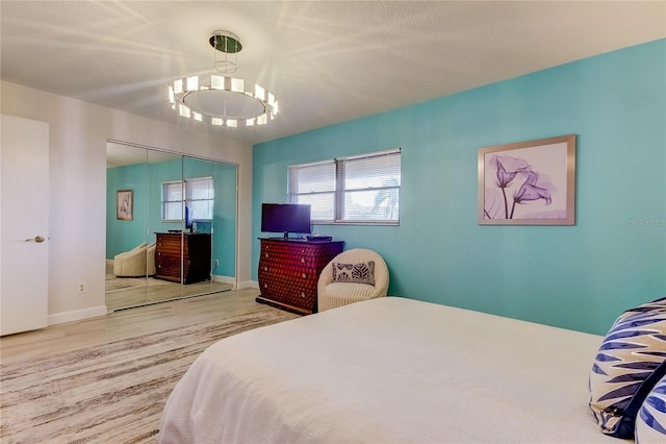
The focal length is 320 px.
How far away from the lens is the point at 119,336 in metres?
3.14

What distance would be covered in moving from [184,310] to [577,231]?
4399 mm

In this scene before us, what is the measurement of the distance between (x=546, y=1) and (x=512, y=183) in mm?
1477

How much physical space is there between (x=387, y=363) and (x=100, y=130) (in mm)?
4428

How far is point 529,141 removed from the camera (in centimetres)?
288

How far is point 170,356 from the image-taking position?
2654mm

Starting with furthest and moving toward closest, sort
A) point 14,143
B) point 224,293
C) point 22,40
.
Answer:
point 224,293
point 14,143
point 22,40

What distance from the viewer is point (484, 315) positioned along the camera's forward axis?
1986mm

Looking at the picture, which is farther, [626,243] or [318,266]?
[318,266]

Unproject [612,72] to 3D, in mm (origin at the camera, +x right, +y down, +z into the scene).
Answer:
(2221, -1187, 2510)

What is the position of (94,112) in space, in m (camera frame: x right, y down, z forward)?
(-2.91, -1.34, 3.85)

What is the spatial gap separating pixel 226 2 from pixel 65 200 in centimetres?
314

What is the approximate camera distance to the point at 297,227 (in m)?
4.58

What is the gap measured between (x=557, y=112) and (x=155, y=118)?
468cm

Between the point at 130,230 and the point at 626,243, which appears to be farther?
the point at 130,230

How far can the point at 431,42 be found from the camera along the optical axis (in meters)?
2.43

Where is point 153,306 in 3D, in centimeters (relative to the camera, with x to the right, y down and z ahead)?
(-244, 115, 430)

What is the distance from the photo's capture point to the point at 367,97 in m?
3.50

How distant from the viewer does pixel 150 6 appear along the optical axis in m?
2.05

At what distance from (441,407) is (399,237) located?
292 centimetres

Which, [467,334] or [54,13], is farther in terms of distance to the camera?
[54,13]

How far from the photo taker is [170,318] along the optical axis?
376cm

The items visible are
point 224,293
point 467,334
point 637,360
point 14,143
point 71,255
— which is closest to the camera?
point 637,360
